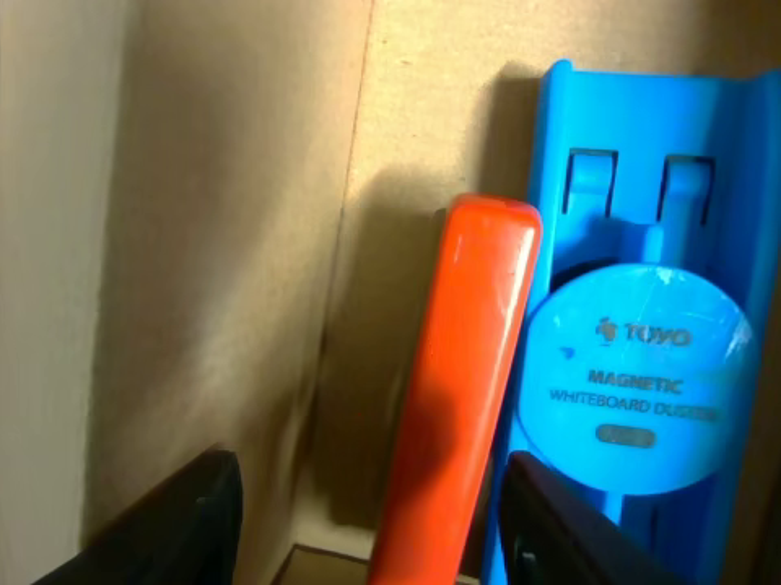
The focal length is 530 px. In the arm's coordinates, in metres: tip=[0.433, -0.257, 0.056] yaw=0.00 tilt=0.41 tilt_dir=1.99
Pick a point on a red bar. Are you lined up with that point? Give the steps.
Red bar: pixel (493, 229)
Going straight down, the gripper lands at: (397, 390)
Offset right in the picture: about 0.023 m
Offset up in the picture: about 0.045 m
Picture right, in the arm's axes = (cos(yaw), sin(yaw)) = (cos(0.00), sin(0.00)) = (1.000, 0.000)
Picture up, in the arm's axes = (-sin(yaw), cos(yaw)) = (0.000, 1.000)
Move = offset right * picture right + offset up * picture up = 0.023 * (1.000, 0.000) + 0.045 * (0.000, 1.000) = (0.023, 0.045) m
New position = tip + move = (0.433, -0.257) + (0.023, 0.045) = (0.456, -0.212) m
Distance to move = sqrt(0.023^2 + 0.045^2) = 0.051 m
Lined up (within 0.02 m)? 0.051 >= 0.02, so no
